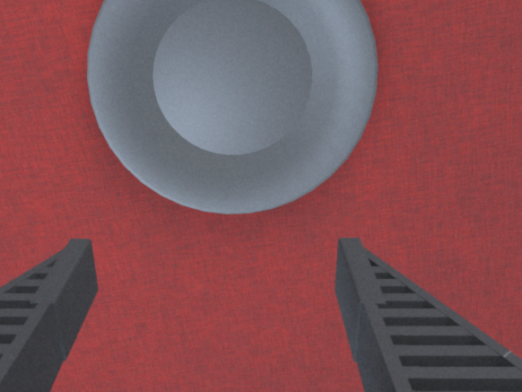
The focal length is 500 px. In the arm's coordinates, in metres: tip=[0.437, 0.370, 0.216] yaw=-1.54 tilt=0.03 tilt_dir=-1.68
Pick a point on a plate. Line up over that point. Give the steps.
Plate: pixel (232, 79)
Where the gripper would land: (226, 73)
Error right in the picture ≈ 0.005 m
Error up in the picture ≈ -0.005 m
Picture right, in the arm's axes = (cos(yaw), sin(yaw)) = (cos(-1.54), sin(-1.54)) = (0.031, -1.000)
Picture up, in the arm's axes = (-sin(yaw), cos(yaw)) = (1.000, 0.031)
Move = error right × picture right + error up × picture up = 0.005 × (0.031, -1.000) + (-0.005) × (1.000, 0.031) = (-0.005, -0.005) m
Target = tip + move = (0.437, 0.370) + (-0.005, -0.005) = (0.432, 0.365) m
Distance to move = √((-0.005)² + (-0.005)²) = 0.007 m
Already lined up (within 0.02 m)? 0.007 < 0.02, so yes
